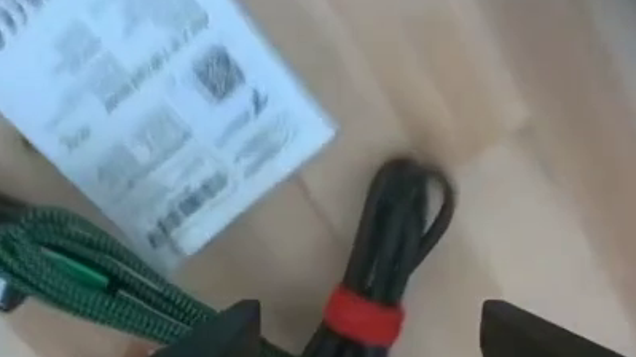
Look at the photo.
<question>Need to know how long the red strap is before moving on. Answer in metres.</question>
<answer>0.028</answer>
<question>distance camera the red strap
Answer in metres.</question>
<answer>0.179</answer>
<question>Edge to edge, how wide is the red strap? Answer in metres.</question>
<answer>0.015</answer>
